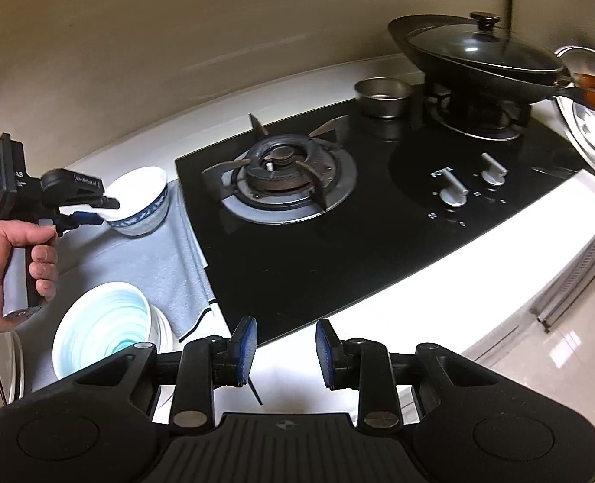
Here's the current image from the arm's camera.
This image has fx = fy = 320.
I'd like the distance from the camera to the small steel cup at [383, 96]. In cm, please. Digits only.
57.3

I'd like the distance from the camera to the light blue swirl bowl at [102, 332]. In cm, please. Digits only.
28.4

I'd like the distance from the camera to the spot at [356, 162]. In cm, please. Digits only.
48.4

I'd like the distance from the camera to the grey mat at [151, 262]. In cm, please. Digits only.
40.1

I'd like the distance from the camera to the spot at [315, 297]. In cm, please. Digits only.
33.6

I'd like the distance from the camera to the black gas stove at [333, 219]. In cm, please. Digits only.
40.8

